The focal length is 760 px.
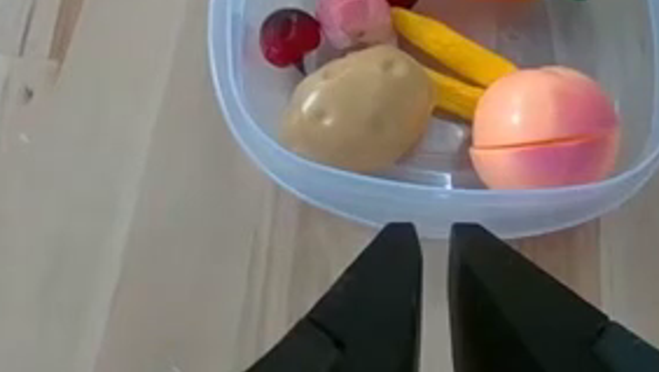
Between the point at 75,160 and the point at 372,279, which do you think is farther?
the point at 75,160

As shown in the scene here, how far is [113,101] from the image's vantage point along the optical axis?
0.313 m

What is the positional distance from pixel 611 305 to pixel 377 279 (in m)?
0.225

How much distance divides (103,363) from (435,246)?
127mm

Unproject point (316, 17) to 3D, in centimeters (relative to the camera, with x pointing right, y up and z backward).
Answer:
(-0.5, 7.3, -32.5)

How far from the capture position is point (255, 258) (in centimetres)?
29.0

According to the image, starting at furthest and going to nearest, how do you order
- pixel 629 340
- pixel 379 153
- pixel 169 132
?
pixel 169 132 > pixel 379 153 > pixel 629 340

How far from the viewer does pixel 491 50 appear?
1.056 ft

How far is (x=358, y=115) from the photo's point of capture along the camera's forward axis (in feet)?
0.887

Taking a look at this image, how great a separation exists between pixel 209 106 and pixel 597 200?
0.521ft

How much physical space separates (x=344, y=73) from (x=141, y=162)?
9.0 centimetres

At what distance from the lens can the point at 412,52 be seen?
312 millimetres

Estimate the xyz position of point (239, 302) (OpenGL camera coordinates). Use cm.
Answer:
(-3.2, -4.2, -28.4)

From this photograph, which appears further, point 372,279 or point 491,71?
point 491,71

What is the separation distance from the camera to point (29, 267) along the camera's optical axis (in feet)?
0.945

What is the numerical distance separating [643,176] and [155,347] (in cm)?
19.6

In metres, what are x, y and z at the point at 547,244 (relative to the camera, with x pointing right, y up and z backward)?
(0.085, -0.022, -0.291)

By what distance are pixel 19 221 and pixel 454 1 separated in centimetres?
20.0

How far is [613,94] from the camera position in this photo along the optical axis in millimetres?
315

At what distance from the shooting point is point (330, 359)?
0.220ft

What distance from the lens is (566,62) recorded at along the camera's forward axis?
12.61 inches

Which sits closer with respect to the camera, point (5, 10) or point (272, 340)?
point (272, 340)

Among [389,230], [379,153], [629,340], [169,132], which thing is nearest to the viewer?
[629,340]
